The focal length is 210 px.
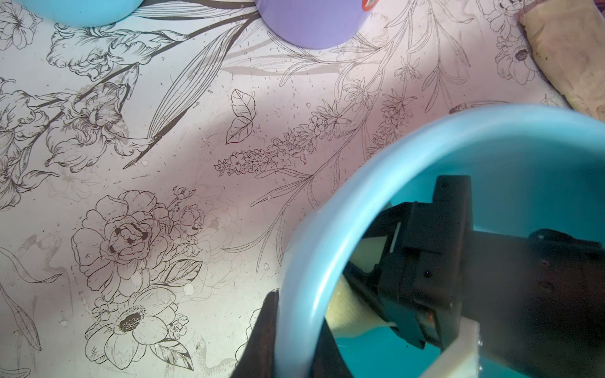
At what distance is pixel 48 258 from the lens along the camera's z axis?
22.6 centimetres

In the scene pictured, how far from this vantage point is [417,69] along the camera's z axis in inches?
11.48

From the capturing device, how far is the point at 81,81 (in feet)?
0.809

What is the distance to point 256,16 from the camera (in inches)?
10.83

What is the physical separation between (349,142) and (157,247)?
254 mm

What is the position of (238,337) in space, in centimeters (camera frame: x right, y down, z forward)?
(-6.0, 15.8, 23.5)

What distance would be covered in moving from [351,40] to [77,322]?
0.446 meters

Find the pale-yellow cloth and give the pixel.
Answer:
[344, 314]

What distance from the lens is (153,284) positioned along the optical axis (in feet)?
0.763

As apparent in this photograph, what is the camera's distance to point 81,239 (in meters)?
0.230

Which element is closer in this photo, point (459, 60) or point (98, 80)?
point (98, 80)

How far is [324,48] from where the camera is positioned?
0.277 m

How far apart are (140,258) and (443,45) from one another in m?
0.468

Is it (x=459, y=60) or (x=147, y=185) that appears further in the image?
(x=459, y=60)

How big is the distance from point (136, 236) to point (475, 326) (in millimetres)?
291

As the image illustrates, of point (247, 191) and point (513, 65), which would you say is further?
point (513, 65)

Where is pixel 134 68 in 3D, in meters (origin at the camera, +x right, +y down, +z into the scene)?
(-0.189, -0.132, 0.254)

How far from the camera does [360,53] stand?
0.285 meters
